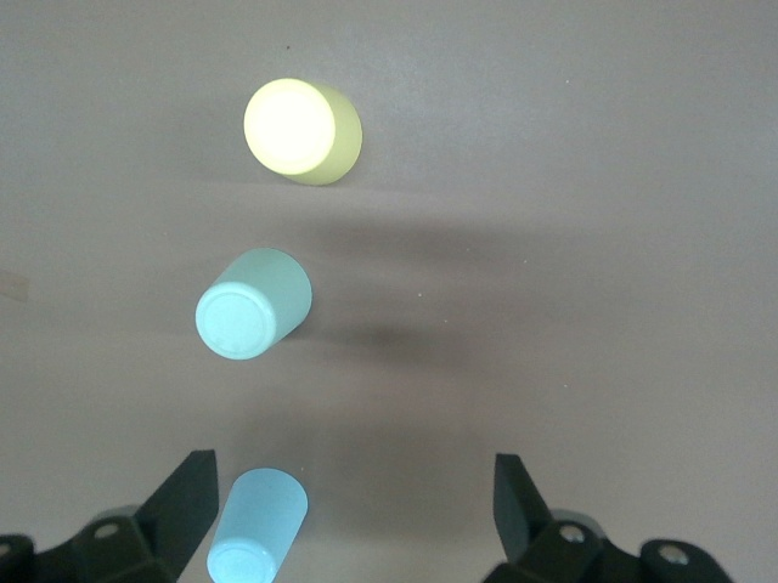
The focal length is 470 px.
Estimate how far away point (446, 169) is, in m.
0.369
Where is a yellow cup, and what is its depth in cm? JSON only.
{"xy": [300, 124], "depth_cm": 28.4}
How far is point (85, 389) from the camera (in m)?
0.428
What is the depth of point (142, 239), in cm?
39.0
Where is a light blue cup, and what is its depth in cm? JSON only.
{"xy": [258, 300], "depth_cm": 31.4}
